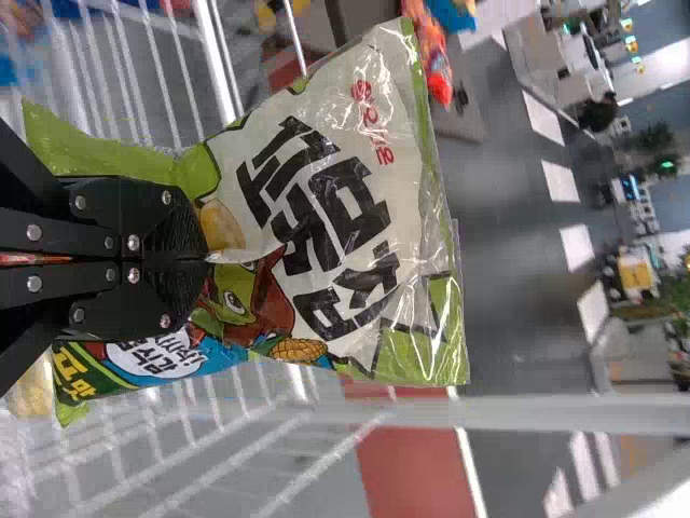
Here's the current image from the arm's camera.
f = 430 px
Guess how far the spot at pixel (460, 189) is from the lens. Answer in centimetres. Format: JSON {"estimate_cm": 330.6}
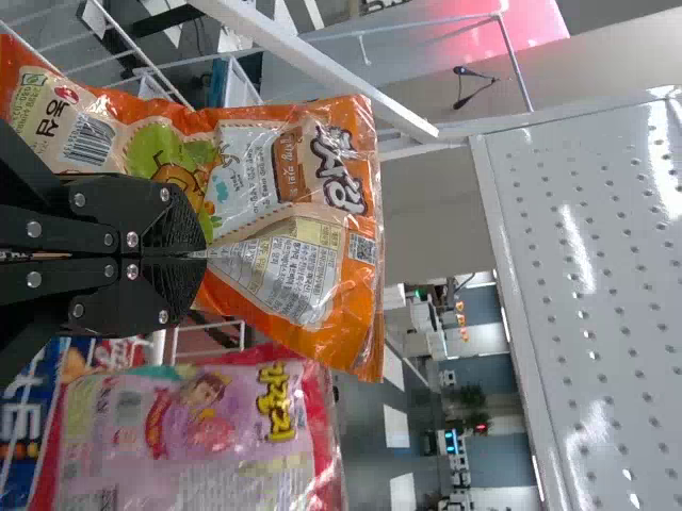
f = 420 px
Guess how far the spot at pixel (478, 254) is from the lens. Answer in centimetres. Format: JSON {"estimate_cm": 200.4}
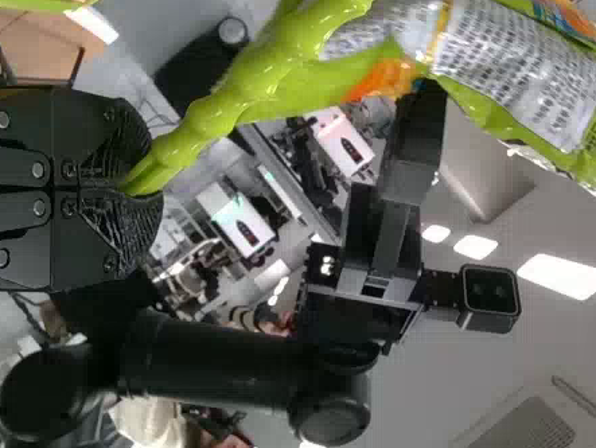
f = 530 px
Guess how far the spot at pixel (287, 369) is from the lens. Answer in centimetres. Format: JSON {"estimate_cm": 45.3}
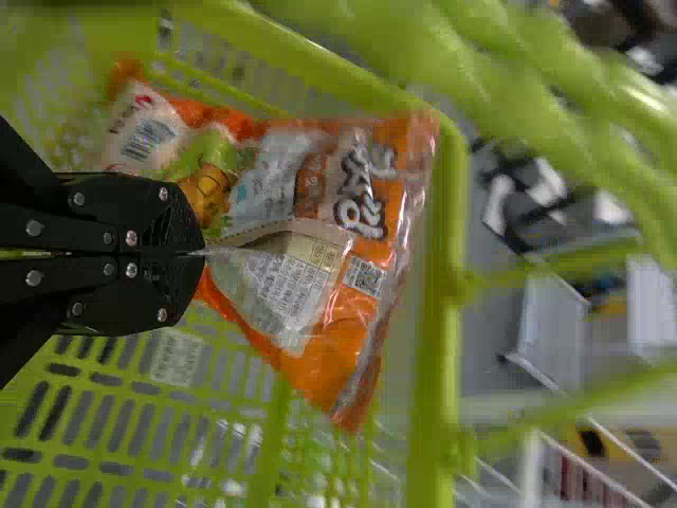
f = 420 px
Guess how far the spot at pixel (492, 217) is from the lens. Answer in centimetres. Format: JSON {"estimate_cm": 201.7}
